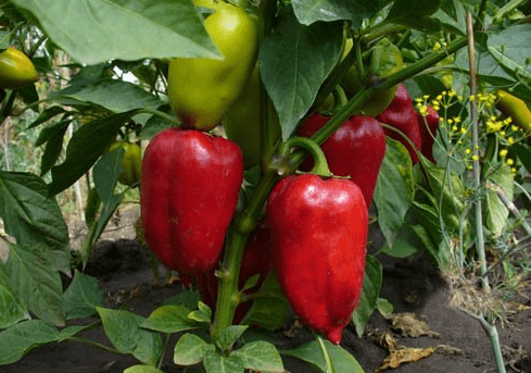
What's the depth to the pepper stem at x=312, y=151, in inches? Roughly 28.2 in from the viewpoint.
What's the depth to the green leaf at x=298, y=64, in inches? Roughly 26.4 in from the viewpoint.
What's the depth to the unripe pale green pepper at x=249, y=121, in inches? Roughly 29.5 in from the viewpoint.
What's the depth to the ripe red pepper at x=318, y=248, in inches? Roughly 26.8 in from the viewpoint.
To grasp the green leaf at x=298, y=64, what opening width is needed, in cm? 4.6 cm or so.
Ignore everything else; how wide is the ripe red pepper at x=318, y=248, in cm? About 6.2 cm, judging by the image.
